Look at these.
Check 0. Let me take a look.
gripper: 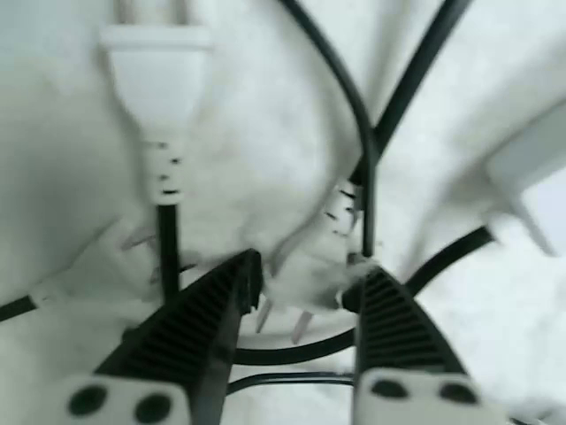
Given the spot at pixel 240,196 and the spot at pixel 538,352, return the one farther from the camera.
the spot at pixel 538,352

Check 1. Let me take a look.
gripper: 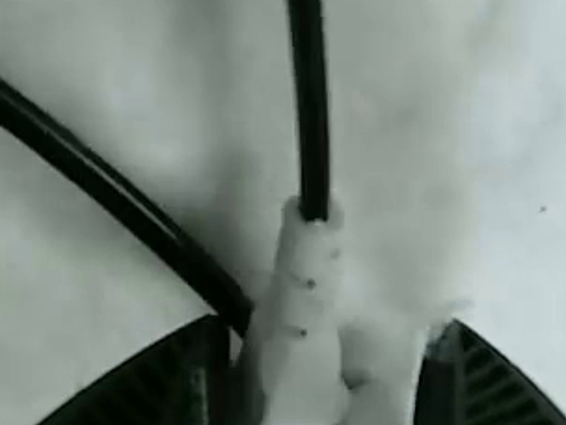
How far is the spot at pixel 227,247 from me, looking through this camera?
12.3 centimeters

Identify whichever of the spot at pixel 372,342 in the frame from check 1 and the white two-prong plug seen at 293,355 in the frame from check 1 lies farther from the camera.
the spot at pixel 372,342 in the frame from check 1

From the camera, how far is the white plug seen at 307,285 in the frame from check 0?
11.4 centimeters

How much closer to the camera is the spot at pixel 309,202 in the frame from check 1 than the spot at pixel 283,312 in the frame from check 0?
2.4 centimeters

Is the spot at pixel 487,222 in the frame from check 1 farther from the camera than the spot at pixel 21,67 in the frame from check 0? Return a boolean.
true

